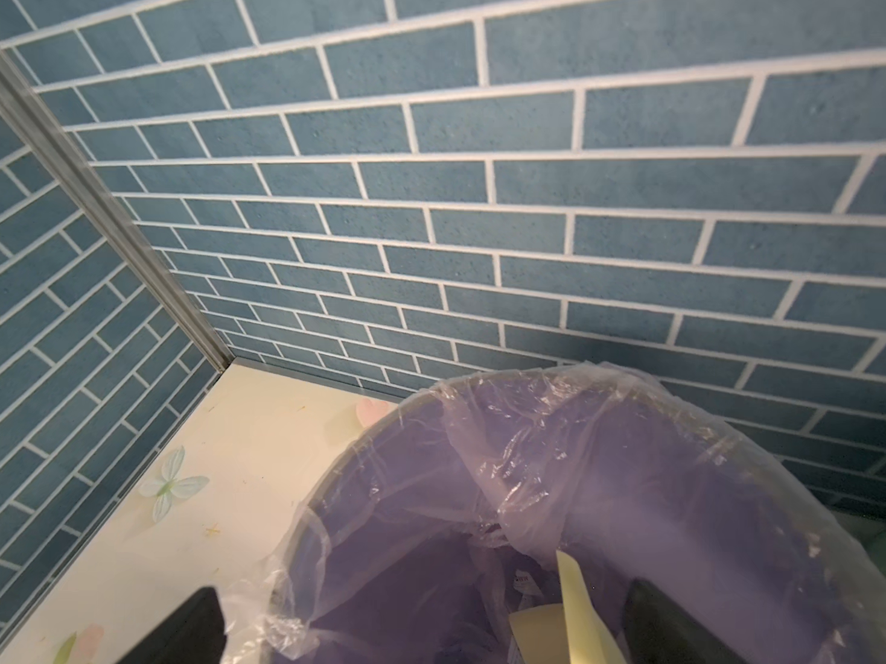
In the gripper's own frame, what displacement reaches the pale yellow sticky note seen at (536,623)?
Right by 10.3 centimetres, down by 24.5 centimetres, forward by 15.3 centimetres
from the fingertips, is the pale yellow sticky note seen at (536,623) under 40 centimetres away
Yep
